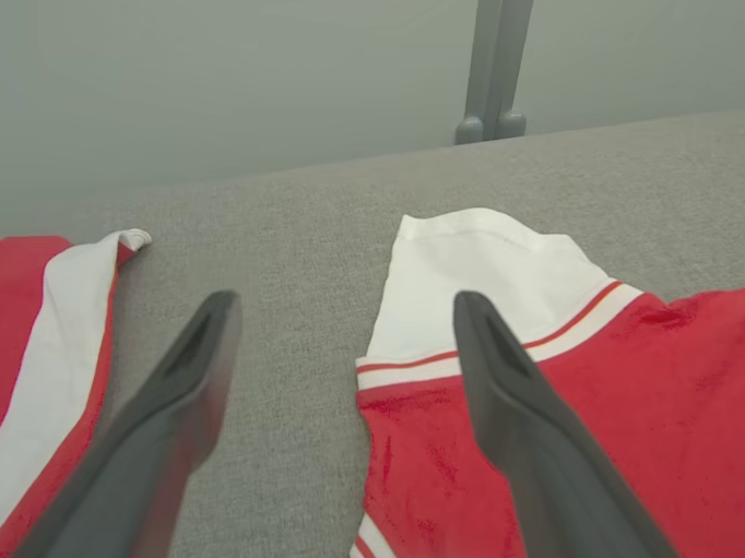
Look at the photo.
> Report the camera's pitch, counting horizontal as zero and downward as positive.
45 deg.
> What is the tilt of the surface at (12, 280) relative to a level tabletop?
11 deg.
